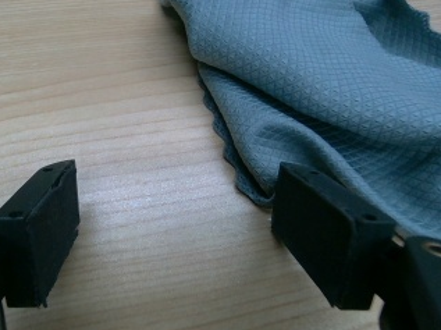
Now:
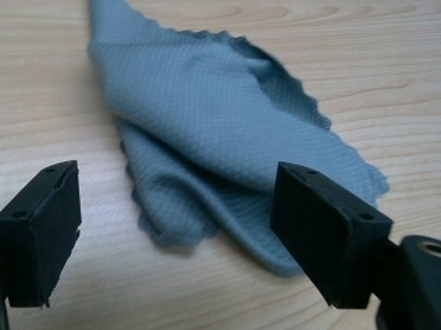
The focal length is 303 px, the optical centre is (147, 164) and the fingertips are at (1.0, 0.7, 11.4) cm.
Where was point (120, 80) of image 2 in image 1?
[210, 16]
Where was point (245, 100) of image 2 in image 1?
[353, 42]
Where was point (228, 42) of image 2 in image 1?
out of view
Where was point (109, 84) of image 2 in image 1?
[196, 22]
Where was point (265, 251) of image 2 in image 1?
[404, 218]
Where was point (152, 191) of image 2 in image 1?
[257, 145]
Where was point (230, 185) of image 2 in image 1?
[350, 138]
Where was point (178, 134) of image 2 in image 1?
[285, 78]
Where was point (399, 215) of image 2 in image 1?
out of view
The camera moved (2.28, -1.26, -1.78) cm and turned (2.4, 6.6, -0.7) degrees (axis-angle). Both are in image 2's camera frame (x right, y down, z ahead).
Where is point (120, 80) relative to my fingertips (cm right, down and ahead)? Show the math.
Same point in image 1: (210, 16)
Lens distortion: small
With the camera's turn undone = (210, 16) rotated by (-2.4, -6.6, 0.7) degrees = (175, 34)
Shift in x = 175 - 120 = 55 px
Pixels from centre = 175 - 147 = 28 px
Depth = (focal length * move right - pixels from centre * move ahead) / shift = (303 * 2.28 - 28 * (-1.78)) / 55 = (690.84 - (-49.84)) / 55 = 740.68 / 55 = 13.5 cm
Right of the camera = (x - centre x) * depth / focal length = (120 - 147) * 13.5 / 303 = -1.2 cm
Down from the camera = (y - centre y) * depth / focal length = (80 - 164) * 13.5 / 303 = -3.7 cm
From the fingertips = (right, down, depth) - fingertips = (-1.2, -3.7, 13.5) - (1.0, 0.7, 11.4) = (-2.2, -4.4, 2.1) cm
Would the fingertips close on that exact spot? no
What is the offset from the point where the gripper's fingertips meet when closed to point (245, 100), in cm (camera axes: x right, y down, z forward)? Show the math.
Same point in image 1: (353, 42)
Lens distortion: small
With the camera's turn undone = (353, 42) rotated by (-2.4, -6.6, 0.7) degrees = (304, 66)
Shift in x = 304 - 245 = 59 px
Pixels from centre = 304 - 147 = 157 px
Depth = (focal length * move right - pixels from centre * move ahead) / shift = (303 * 2.28 - 157 * (-1.78)) / 59 = (690.84 - (-279.46)) / 59 = 970.3 / 59 = 16.4 cm
Right of the camera = (x - centre x) * depth / focal length = (245 - 147) * 16.4 / 303 = 5.3 cm
Down from the camera = (y - centre y) * depth / focal length = (100 - 164) * 16.4 / 303 = -3.5 cm
From the fingertips = (right, down, depth) - fingertips = (5.3, -3.5, 16.4) - (1.0, 0.7, 11.4) = (4.3, -4.2, 5.0) cm
Would the fingertips close on that exact spot? no
